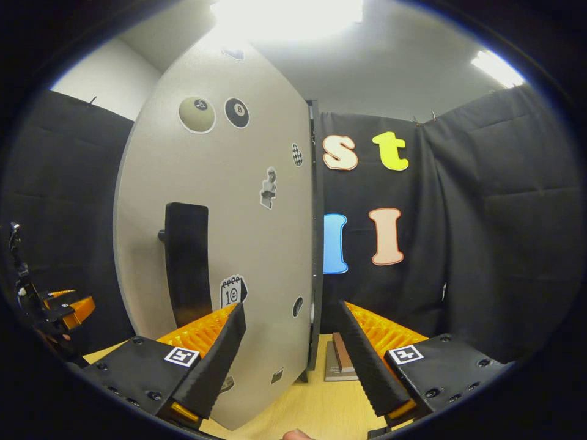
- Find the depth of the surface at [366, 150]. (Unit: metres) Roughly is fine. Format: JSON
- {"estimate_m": 0.93}
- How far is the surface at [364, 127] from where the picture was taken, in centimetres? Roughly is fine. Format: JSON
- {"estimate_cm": 96}
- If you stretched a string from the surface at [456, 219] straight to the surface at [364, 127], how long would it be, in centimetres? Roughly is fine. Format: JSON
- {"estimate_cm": 75}
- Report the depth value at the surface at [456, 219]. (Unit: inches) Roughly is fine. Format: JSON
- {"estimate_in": 27}
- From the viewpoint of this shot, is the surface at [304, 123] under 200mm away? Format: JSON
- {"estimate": false}
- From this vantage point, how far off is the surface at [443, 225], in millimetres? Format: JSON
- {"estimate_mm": 747}
